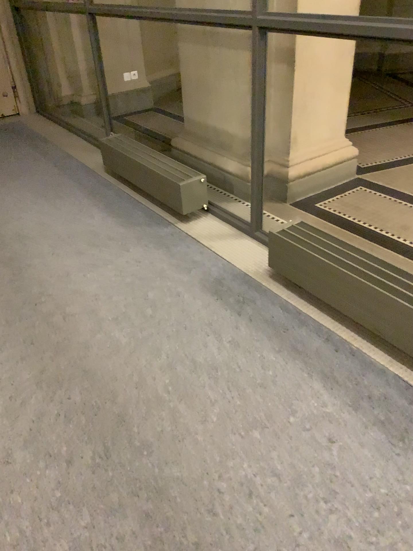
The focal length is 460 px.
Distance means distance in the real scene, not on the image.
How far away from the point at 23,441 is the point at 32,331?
611 millimetres

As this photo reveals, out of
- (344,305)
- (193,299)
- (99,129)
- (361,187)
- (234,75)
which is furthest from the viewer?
(99,129)

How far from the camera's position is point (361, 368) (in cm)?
181

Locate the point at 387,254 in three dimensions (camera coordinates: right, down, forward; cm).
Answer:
(98, -8, 247)

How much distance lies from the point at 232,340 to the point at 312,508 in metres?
0.78

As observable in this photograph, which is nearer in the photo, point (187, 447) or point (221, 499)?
point (221, 499)

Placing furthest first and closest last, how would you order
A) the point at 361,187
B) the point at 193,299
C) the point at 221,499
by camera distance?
the point at 361,187
the point at 193,299
the point at 221,499

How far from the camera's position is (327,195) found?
322 centimetres

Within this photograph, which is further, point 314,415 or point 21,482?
point 314,415

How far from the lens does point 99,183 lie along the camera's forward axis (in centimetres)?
362

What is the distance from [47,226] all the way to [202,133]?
1.36 meters

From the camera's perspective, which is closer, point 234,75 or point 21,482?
point 21,482

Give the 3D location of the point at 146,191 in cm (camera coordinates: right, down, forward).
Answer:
(-42, -56, 325)

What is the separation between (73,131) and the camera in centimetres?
487

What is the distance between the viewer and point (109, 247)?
2.75m

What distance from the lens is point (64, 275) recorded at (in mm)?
2514

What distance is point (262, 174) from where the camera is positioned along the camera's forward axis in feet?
10.3

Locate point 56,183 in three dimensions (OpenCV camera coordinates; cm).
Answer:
(-121, -70, 369)

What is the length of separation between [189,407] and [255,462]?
1.09 ft

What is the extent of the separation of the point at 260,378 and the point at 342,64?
89.1 inches

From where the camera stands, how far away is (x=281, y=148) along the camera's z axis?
3119 mm

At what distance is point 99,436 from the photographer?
5.29 ft

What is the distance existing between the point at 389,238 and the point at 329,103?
1090 millimetres
